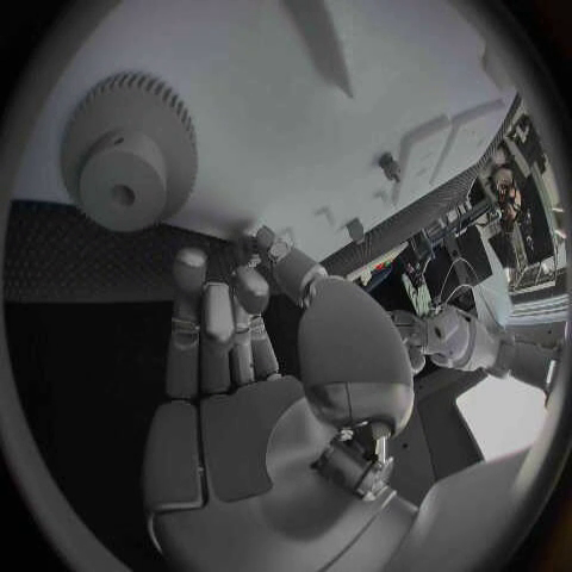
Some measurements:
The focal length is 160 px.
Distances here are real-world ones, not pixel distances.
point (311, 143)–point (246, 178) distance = 41 millimetres
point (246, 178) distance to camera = 83 millimetres
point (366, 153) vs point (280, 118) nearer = Point (280, 118)
